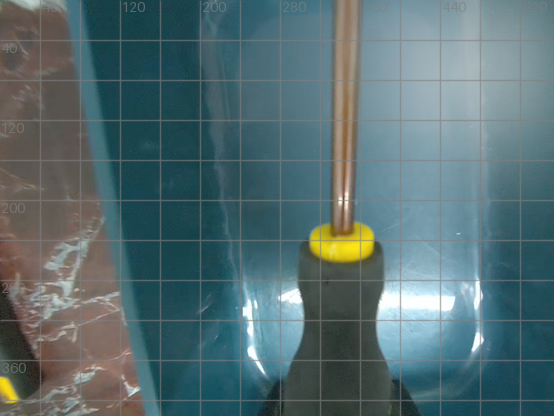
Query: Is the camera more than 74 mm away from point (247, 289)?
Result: yes
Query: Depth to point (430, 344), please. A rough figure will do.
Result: 154 mm
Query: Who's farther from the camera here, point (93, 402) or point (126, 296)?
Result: point (93, 402)
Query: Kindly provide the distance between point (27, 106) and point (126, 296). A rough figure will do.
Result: 133 mm
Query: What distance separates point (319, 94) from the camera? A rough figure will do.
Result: 154 mm
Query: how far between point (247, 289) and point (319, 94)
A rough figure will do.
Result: 102 mm
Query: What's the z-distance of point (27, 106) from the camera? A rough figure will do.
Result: 192 mm
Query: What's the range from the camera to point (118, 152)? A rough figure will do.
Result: 118 mm
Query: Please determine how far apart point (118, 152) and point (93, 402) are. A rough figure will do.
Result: 165 mm
